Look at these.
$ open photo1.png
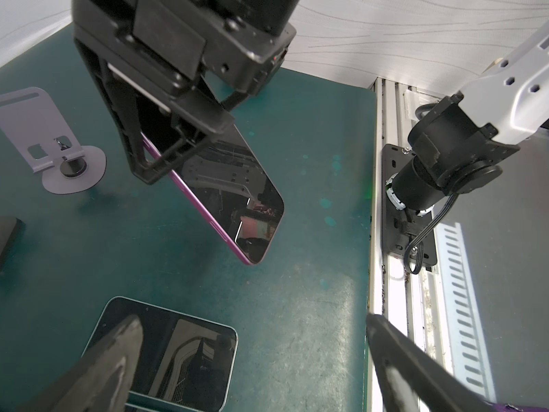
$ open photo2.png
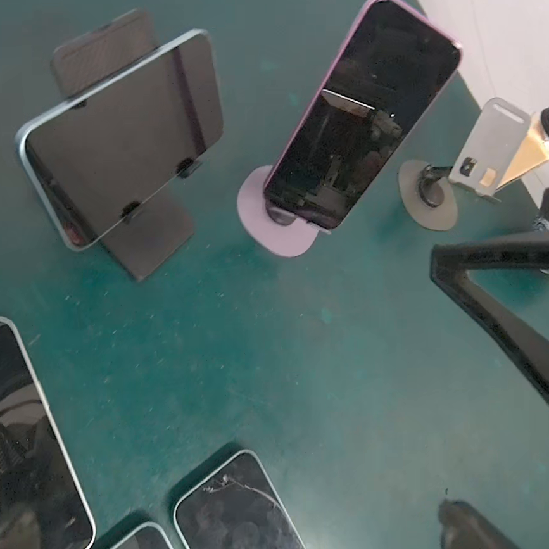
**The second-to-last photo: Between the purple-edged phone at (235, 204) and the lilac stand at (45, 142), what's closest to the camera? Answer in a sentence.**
The purple-edged phone sits closer.

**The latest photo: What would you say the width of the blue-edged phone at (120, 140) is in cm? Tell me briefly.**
Maybe 7.1 centimetres.

